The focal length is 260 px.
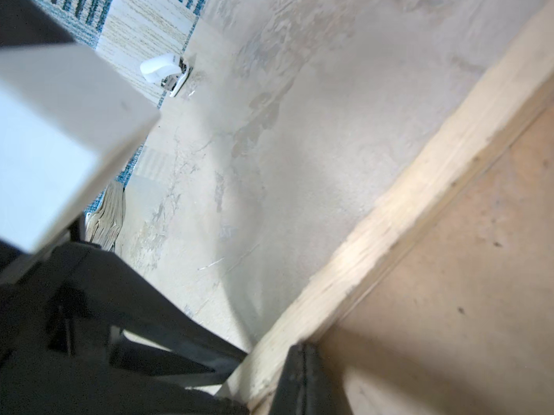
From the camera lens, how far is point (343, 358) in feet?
0.294

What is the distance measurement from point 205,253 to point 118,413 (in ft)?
0.428

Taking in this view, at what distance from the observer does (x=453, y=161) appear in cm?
7.0

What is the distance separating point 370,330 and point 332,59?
0.441 ft

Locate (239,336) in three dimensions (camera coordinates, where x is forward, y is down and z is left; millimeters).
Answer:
(152, 69, 21)

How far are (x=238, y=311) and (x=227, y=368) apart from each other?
0.042 m

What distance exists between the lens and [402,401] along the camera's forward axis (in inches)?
2.86

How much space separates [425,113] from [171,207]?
266mm

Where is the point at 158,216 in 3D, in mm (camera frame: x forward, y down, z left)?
(323, 11, 136)

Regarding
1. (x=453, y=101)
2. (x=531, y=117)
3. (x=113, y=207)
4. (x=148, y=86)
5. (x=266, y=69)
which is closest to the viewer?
(x=531, y=117)

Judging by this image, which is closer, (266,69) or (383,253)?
(383,253)

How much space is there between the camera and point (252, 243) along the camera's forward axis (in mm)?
164

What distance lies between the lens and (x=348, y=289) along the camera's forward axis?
85 mm

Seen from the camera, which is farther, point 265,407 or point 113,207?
point 113,207

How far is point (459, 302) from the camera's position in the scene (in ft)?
0.220

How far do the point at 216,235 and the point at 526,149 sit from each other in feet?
0.594

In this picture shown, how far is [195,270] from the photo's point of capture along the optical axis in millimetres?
215

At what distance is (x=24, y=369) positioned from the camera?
77mm

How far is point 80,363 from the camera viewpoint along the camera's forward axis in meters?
0.084

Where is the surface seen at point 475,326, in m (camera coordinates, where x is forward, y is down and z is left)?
(0.063, 0.029, -0.052)

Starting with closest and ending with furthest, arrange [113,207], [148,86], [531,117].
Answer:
[531,117]
[113,207]
[148,86]

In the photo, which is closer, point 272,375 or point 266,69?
point 272,375
